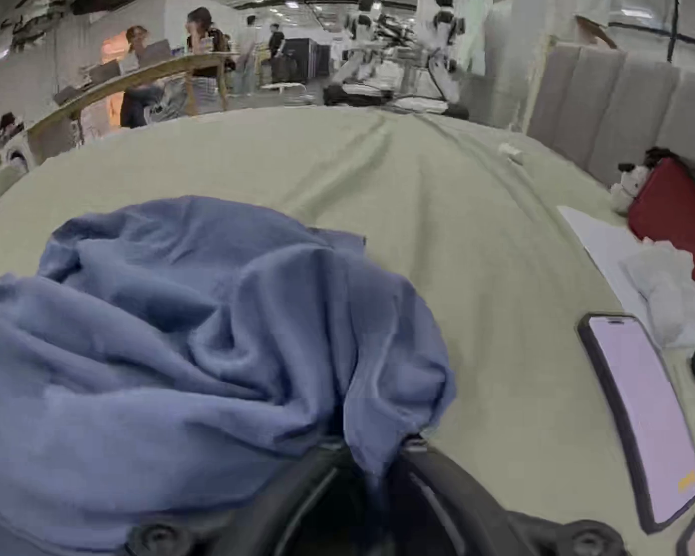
The 3D distance between pixel (x=514, y=204) and pixel (x=408, y=237) comes to 16.6 cm.
As the crow flies, pixel (x=544, y=472) to pixel (x=514, y=401) is 4.0 cm.
From the lens, pixel (x=514, y=204) is about 28.2 cm away.
Looking through the camera, pixel (x=424, y=385) is about 10.0 cm away.
The distance separating pixel (x=292, y=389) and pixel (x=424, y=385) is roughly 5.0 cm.
When pixel (x=408, y=237) and pixel (x=544, y=472) are compared by distance to the camera, the closer is pixel (x=544, y=472).
Between pixel (x=206, y=295) and pixel (x=292, y=389), the one closer to the camera is pixel (x=292, y=389).
